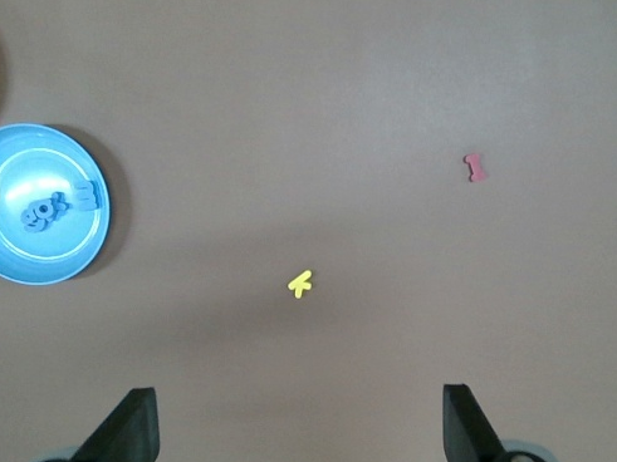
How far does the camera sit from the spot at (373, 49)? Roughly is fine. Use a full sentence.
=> The picture puts the spot at (373, 49) at a depth of 0.55 m.
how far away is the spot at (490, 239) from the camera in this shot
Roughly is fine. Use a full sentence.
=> The distance between the lens and the spot at (490, 239) is 0.57 m.
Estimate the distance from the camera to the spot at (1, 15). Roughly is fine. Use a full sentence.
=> The camera sees the spot at (1, 15) at a depth of 0.59 m.
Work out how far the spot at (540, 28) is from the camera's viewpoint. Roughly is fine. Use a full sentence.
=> The estimated depth of the spot at (540, 28) from the camera is 0.53 m.
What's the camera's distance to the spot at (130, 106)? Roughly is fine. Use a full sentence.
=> From the lens, the spot at (130, 106) is about 0.59 m away.
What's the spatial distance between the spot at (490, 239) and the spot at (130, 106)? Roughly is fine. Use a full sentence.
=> Going straight from the spot at (490, 239) to the spot at (130, 106) covers 0.46 m.
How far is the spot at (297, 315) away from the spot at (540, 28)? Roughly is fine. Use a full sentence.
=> Between the spot at (297, 315) and the spot at (540, 28), the distance is 0.44 m.
